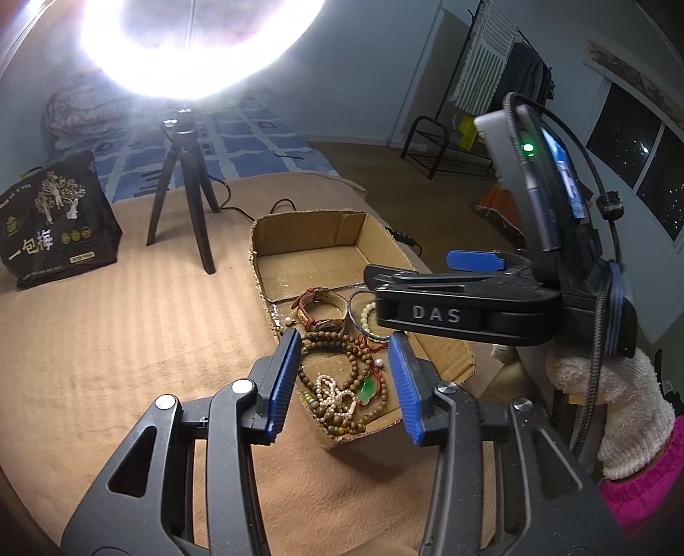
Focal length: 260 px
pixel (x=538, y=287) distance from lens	0.09 meters
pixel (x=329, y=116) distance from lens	1.60 meters
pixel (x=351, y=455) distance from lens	0.20 meters
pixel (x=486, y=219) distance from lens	1.45 meters
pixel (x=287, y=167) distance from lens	0.58 meters
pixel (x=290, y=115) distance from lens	1.47 meters
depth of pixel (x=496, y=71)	1.29 meters
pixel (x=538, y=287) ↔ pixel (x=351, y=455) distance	0.21 meters
